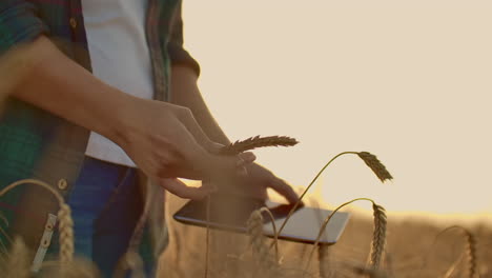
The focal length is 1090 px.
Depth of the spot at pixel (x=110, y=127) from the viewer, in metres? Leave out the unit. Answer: 1.264
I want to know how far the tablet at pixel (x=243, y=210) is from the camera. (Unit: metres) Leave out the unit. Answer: 1.562
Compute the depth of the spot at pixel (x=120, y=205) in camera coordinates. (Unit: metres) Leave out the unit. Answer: 1.613
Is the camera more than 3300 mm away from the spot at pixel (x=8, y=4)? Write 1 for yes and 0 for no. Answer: 0
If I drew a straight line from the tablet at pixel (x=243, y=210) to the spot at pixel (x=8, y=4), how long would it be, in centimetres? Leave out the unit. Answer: 44.5
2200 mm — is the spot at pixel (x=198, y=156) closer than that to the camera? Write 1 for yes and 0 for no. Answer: 1
